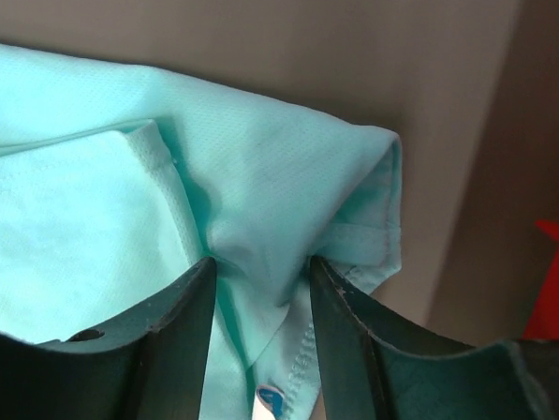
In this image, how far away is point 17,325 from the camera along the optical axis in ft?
0.60

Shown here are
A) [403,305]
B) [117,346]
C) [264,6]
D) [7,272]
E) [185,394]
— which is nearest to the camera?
[117,346]

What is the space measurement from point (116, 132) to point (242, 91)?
48 millimetres

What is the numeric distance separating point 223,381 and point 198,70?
12.7cm

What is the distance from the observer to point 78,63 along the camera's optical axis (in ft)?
0.45

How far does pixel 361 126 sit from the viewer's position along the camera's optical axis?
0.406 feet

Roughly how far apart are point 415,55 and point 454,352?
0.10 meters

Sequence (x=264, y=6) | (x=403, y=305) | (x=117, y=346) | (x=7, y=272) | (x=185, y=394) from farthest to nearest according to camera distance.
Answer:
(x=7, y=272) → (x=403, y=305) → (x=264, y=6) → (x=185, y=394) → (x=117, y=346)

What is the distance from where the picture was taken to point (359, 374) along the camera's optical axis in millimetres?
71

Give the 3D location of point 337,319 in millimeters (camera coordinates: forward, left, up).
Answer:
(92, -15, -27)

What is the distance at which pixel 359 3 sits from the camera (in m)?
0.12

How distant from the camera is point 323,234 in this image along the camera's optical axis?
0.13 m

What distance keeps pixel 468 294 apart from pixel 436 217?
0.111 ft

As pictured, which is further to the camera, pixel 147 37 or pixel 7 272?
pixel 7 272

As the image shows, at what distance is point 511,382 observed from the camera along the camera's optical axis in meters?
0.03

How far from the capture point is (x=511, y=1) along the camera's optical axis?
112 millimetres

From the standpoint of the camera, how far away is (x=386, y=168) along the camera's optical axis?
127 millimetres

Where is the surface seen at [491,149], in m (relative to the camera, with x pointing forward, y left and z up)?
(0.125, -0.072, 0.020)

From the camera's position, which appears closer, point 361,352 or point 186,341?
point 361,352

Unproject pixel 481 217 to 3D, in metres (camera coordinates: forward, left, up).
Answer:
(0.132, -0.072, -0.003)

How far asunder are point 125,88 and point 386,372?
0.12m

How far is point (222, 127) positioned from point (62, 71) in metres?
0.07

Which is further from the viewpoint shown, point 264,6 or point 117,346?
point 264,6
